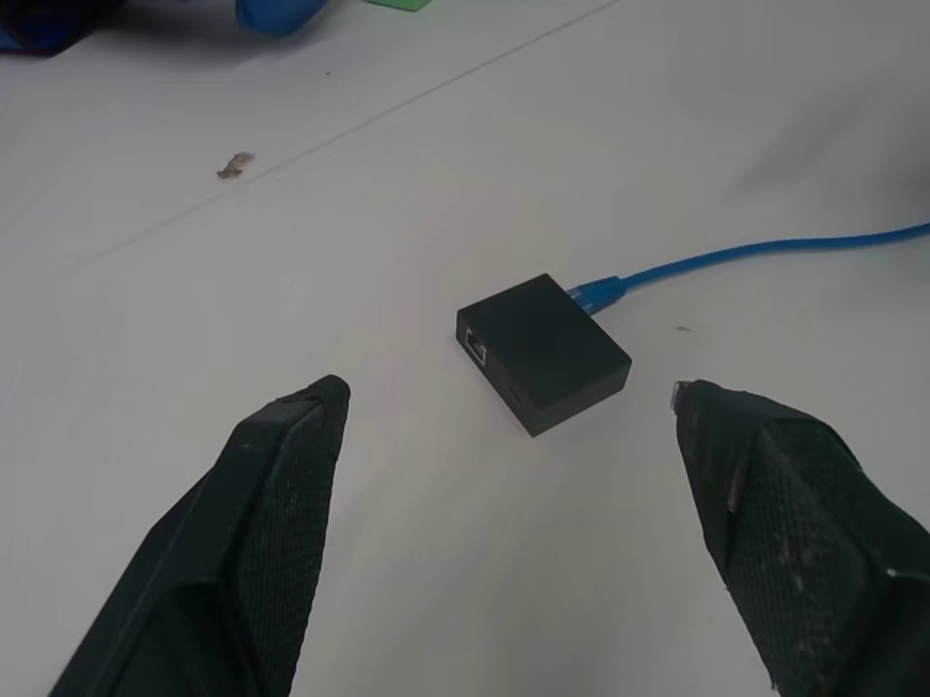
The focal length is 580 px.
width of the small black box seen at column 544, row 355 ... 0.046m.
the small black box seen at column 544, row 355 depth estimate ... 0.213m.
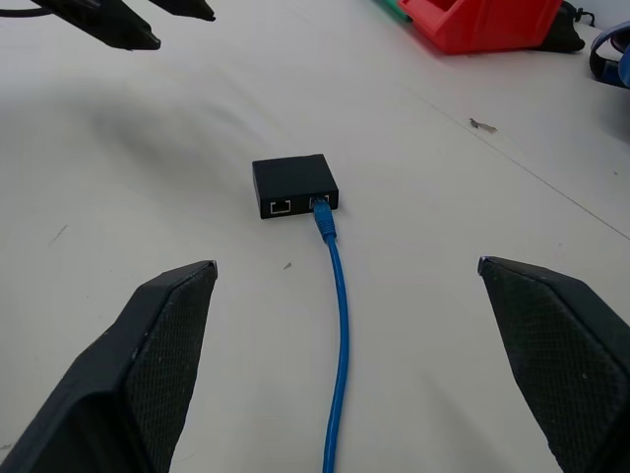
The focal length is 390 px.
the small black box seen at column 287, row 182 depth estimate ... 0.250m.
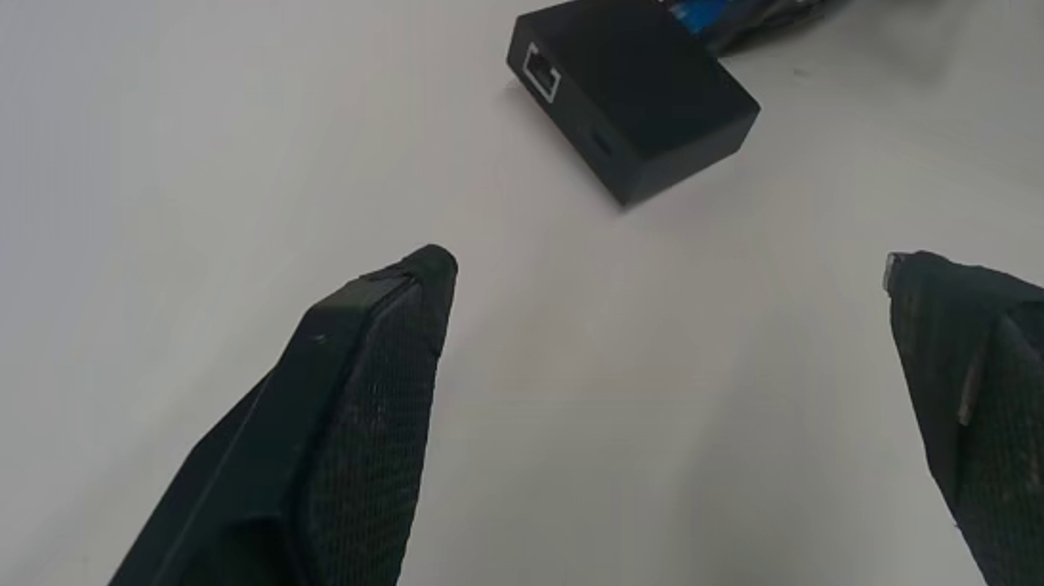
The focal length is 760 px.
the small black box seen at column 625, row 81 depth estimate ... 0.198m.
